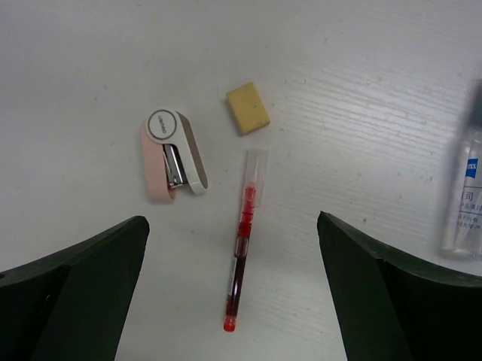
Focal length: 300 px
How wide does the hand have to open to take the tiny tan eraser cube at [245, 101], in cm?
2.1 centimeters
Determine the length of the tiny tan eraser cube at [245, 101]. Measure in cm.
3.1 centimeters
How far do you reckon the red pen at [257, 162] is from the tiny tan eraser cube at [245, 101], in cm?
4.5 centimeters
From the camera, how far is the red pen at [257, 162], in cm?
22.5 centimeters
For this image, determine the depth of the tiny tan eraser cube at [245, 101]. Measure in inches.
8.4 inches
